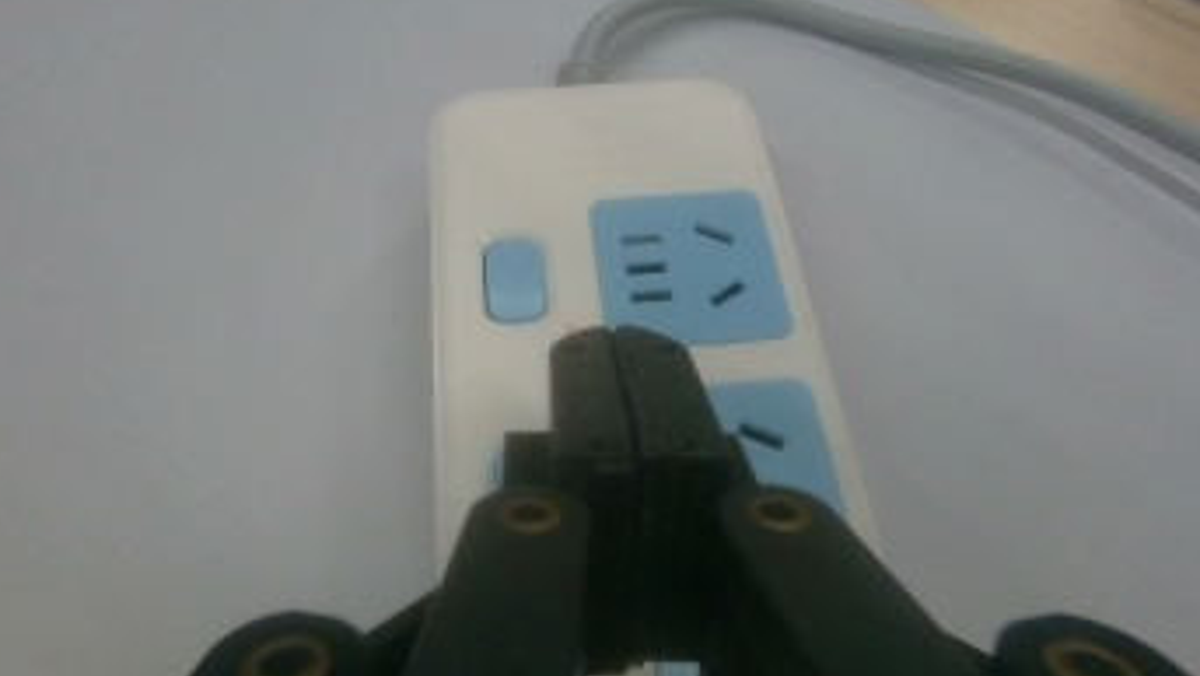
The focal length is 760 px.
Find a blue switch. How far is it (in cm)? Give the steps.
Pixel: (512, 257)
Edge pixels: (484, 281), (544, 281)
Size in the image = 544 - 484 = 60 px
True size ≈ 1.1 cm
Distance = focal length × true size / size in the image = 760 × 1.1 / 60 = 13.9 cm
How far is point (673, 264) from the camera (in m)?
0.145
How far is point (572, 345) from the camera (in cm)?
9.9
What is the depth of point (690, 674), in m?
0.097
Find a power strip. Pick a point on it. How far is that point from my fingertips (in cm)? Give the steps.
Where the fingertips would meet: pixel (604, 383), depth ≈ 11.2 cm
Power strip: pixel (610, 225), depth ≈ 15.0 cm
Ahead = object depth - fingertip depth = 15.0 - 11.2 = 3.8 cm
Right of the fingertips ≈ 0.4 cm
Down from the fingertips ≈ -2.9 cm
Distance = √(ahead² + right² + down²) = √(3.8² + 0.4² + (-2.9)²) = 4.8 cm
